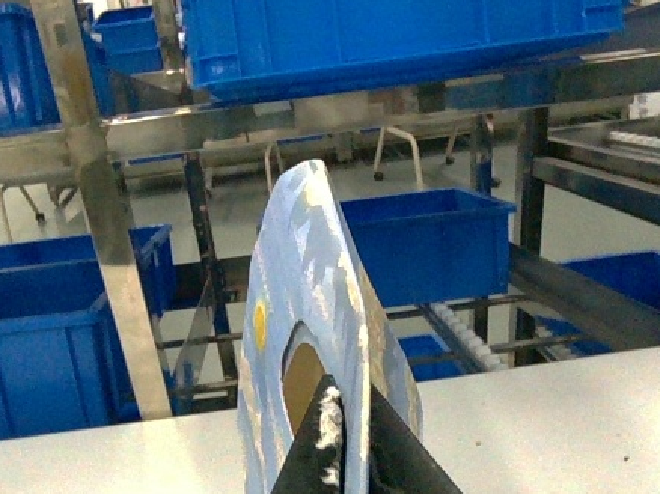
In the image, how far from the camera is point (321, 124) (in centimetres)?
59.2

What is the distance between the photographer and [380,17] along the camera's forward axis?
0.578 metres

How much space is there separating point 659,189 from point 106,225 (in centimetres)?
84.0

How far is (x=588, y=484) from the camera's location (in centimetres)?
57.7

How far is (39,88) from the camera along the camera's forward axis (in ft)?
2.849

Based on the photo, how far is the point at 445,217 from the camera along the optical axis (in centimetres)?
113.9

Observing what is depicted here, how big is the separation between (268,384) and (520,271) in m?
1.186

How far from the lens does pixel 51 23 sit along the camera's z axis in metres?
0.533

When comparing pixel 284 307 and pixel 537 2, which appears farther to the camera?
pixel 537 2

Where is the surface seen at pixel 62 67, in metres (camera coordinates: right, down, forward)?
(-0.248, -0.167, 0.547)

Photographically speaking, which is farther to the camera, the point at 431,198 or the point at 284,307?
the point at 431,198

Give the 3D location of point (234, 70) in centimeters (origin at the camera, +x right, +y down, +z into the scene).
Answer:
(-9.2, -16.8, 57.2)

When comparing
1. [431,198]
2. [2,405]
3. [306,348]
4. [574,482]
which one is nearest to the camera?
[306,348]

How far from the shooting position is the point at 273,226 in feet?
0.476

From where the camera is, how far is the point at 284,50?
575mm

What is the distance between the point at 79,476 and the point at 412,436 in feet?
2.160

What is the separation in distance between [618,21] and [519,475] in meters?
0.446

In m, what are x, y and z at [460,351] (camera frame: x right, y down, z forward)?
(0.213, 0.174, 1.022)

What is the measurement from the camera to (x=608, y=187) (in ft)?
3.640

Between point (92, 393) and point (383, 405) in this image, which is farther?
point (92, 393)

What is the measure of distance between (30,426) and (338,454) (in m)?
0.817

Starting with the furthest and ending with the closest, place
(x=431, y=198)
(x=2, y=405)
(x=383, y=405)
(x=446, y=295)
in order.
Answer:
(x=431, y=198)
(x=446, y=295)
(x=2, y=405)
(x=383, y=405)

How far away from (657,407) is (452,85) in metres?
0.407
